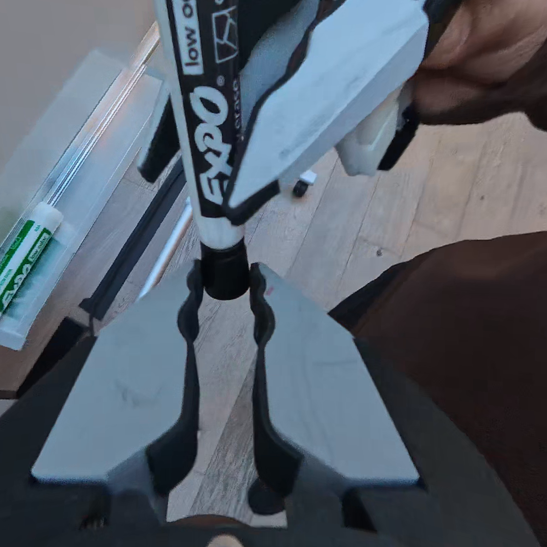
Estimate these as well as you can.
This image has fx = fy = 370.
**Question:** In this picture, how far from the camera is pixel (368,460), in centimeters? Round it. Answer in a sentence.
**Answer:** The z-distance from the camera to pixel (368,460) is 7 centimeters.

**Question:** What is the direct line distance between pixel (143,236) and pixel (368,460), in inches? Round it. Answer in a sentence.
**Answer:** The estimated distance from pixel (368,460) to pixel (143,236) is 48 inches.

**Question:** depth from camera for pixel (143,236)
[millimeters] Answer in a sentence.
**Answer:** Pixel (143,236) lies at roughly 1199 millimeters from the camera.

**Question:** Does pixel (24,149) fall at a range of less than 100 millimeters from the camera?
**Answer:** No.

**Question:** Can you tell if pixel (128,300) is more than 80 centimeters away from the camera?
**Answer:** Yes.

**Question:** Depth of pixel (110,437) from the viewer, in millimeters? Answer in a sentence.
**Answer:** Relative to the camera, pixel (110,437) sits at a depth of 64 millimeters.

